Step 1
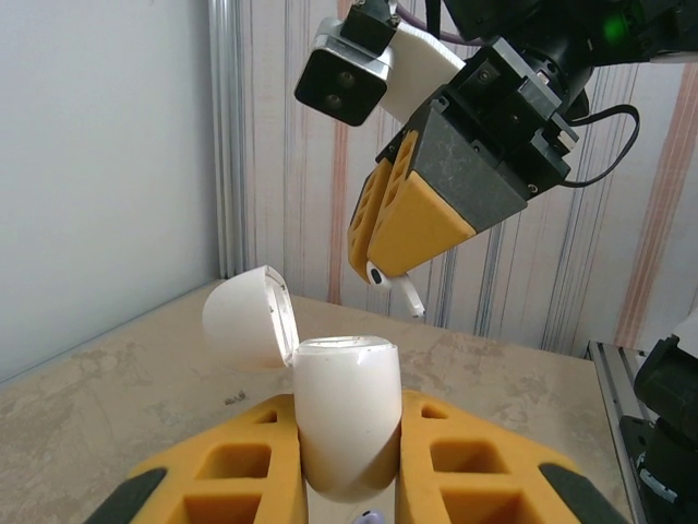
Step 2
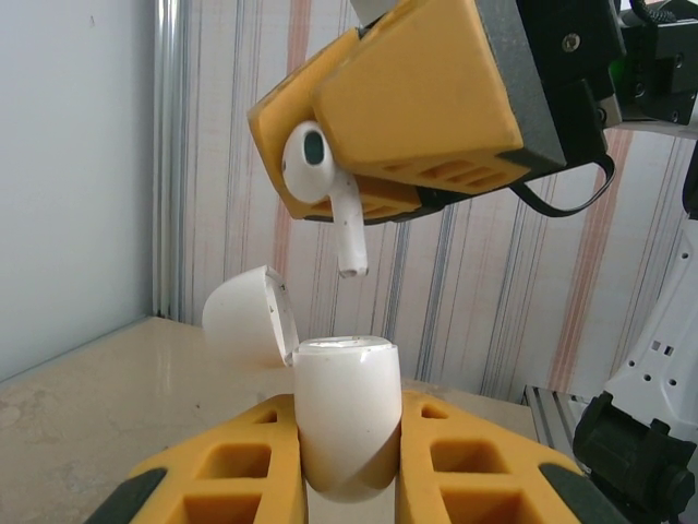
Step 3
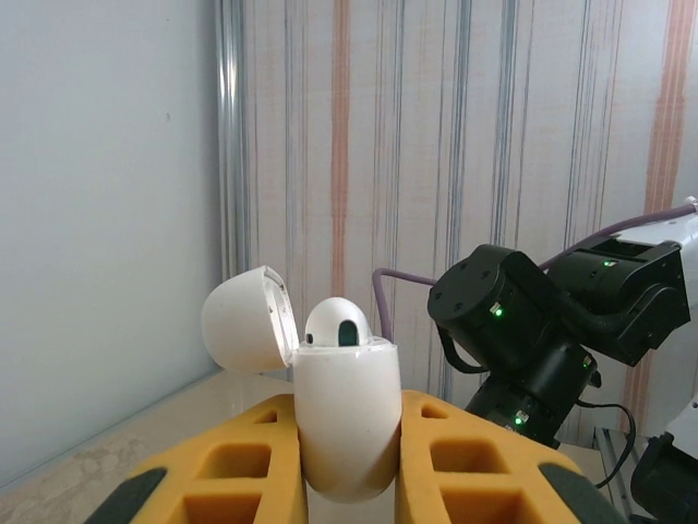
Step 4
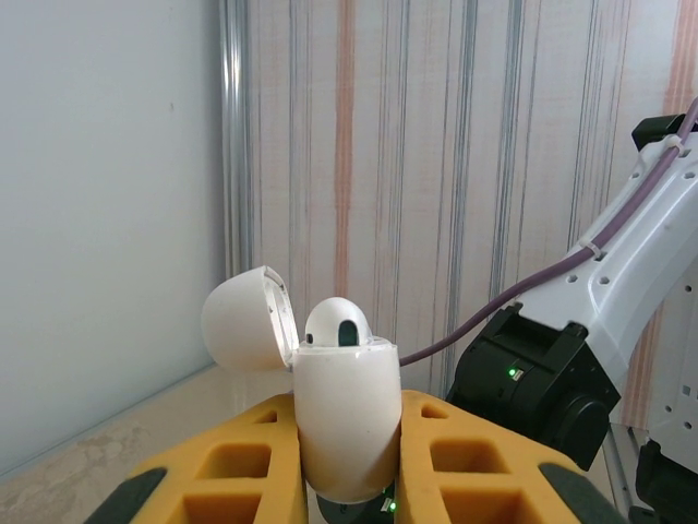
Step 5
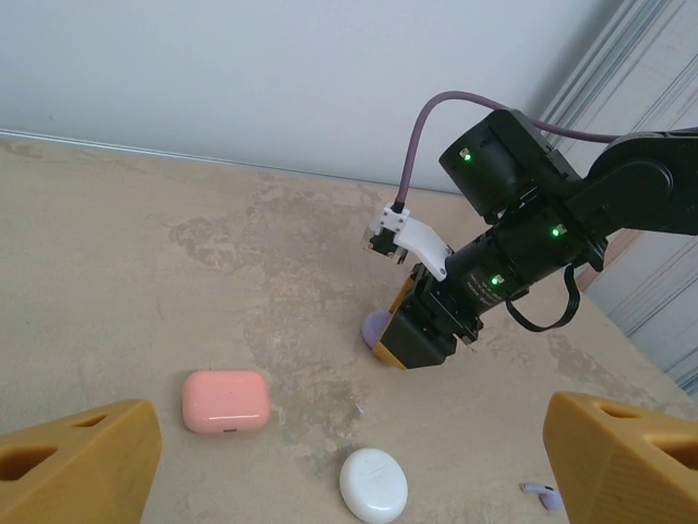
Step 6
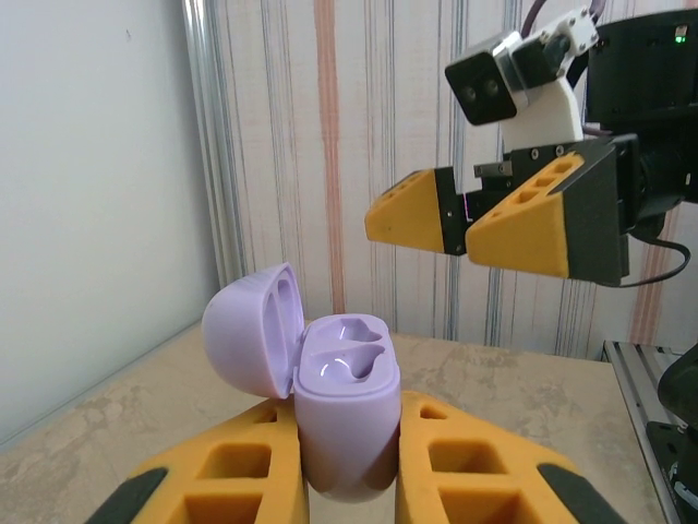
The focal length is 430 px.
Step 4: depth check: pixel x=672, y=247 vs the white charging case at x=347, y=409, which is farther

pixel x=672, y=247

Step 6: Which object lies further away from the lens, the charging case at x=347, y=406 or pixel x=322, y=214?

pixel x=322, y=214

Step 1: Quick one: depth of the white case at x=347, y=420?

approximately 0.070 metres

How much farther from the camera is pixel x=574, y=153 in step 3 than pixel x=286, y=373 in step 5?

0.316 metres

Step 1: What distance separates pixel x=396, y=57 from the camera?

approximately 0.212 metres

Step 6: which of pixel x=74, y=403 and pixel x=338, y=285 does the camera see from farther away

pixel x=338, y=285

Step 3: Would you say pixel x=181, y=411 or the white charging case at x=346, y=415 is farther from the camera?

pixel x=181, y=411

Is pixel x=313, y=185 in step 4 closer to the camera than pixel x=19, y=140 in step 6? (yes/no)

no

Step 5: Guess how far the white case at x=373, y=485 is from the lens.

approximately 0.288 metres

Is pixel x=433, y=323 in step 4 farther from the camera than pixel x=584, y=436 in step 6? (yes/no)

yes

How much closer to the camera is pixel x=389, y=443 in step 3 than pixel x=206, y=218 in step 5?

0.391 metres

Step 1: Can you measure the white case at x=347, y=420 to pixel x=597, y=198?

approximately 0.719 metres

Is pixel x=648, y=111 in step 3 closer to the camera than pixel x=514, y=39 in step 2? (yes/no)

no

